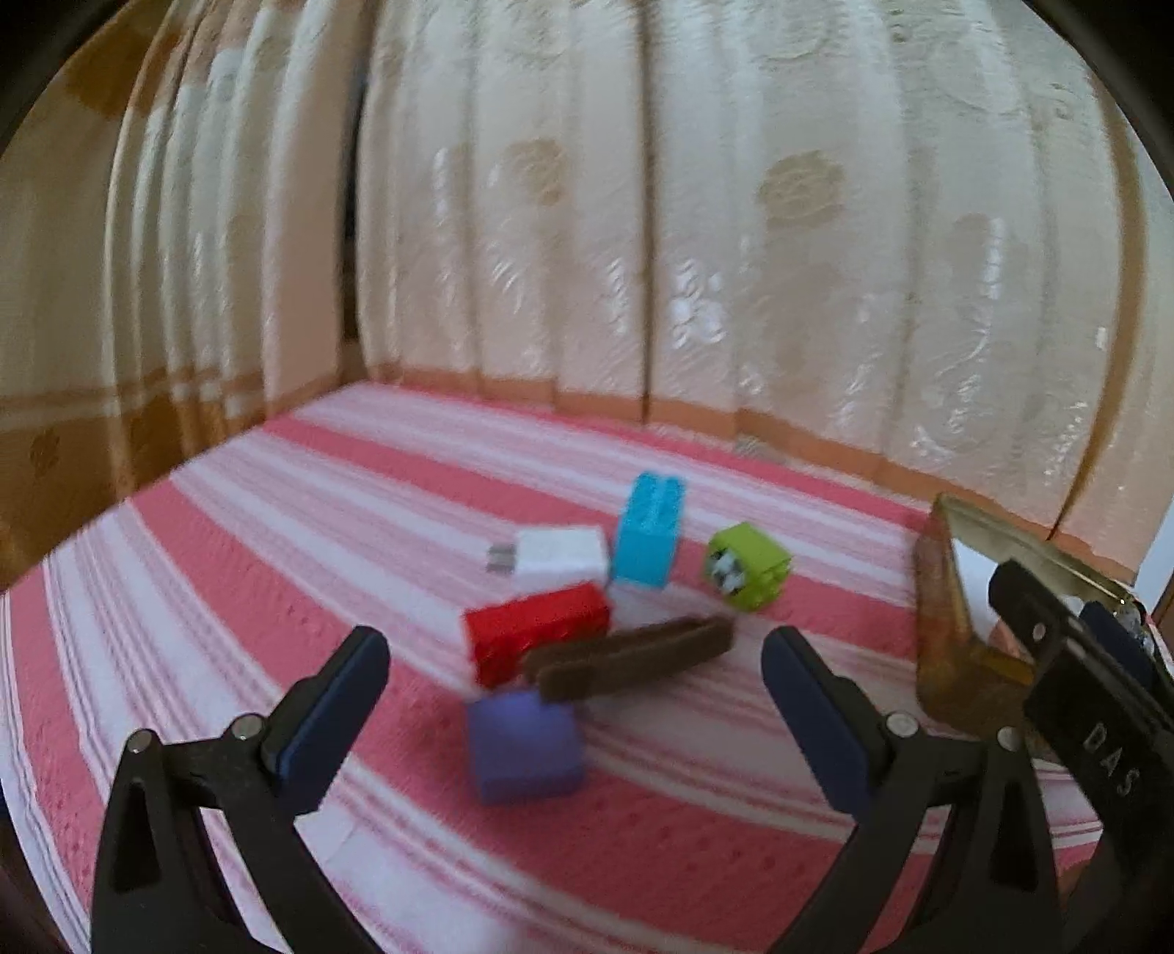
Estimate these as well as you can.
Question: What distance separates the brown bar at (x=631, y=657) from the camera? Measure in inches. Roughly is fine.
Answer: about 7 inches

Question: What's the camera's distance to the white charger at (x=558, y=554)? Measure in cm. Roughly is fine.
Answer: about 23 centimeters

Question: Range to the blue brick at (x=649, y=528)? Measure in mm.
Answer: about 232 millimeters

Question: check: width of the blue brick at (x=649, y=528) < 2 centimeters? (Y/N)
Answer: N

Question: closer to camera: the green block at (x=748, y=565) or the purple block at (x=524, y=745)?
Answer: the purple block

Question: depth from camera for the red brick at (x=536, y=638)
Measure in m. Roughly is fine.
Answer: about 0.18 meters

